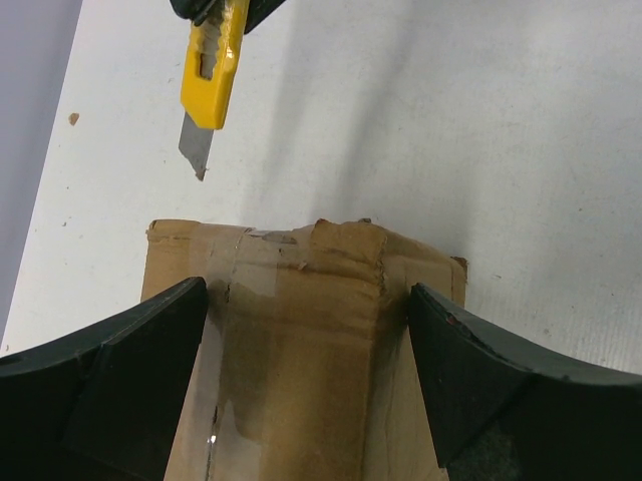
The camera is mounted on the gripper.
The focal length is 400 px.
[request] From the camera's view, to which side is the blade at (194, 150) displaced from the gripper, left or right?
[reply] left
[request] Going by the picture, should the blade at (194, 150) be shifted left or right to make it more off-centre?
[reply] left
